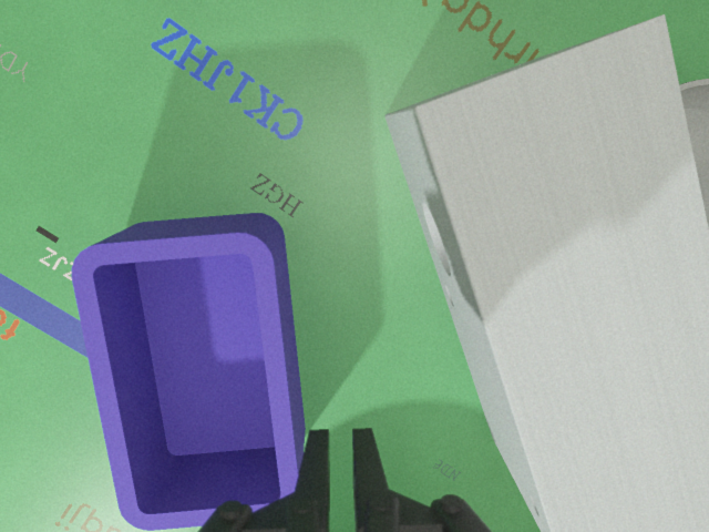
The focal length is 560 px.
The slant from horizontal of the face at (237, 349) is 0°.
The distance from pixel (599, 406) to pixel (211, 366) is 16 cm.
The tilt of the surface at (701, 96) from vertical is 41°.
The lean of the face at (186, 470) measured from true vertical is 0°.
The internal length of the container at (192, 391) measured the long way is 10 cm.
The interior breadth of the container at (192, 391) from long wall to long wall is 5 cm.
